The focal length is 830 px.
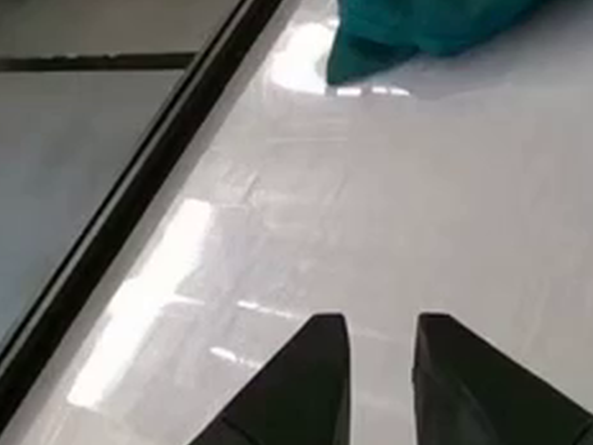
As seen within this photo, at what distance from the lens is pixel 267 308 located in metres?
0.393

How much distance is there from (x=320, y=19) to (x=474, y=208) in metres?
0.211

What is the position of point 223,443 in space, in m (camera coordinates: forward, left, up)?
(0.069, 0.006, -0.018)

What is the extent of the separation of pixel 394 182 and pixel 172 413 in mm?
150

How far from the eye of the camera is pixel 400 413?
0.322 metres

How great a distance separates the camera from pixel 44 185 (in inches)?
97.89

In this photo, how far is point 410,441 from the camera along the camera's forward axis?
31.3 cm

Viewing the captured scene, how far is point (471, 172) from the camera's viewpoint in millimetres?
380

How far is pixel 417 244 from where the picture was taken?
37.0 cm

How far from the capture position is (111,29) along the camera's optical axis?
2954 mm

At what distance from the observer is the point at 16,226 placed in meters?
2.413

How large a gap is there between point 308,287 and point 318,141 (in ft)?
0.320

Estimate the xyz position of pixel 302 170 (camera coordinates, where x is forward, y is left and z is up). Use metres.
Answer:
(0.443, -0.004, 0.028)

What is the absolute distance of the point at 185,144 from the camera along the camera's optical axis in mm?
516

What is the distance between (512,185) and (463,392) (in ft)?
0.966

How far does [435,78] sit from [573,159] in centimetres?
10.4

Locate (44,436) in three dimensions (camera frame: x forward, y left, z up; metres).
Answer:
(0.418, 0.126, -0.107)

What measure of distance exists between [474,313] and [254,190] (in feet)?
0.532
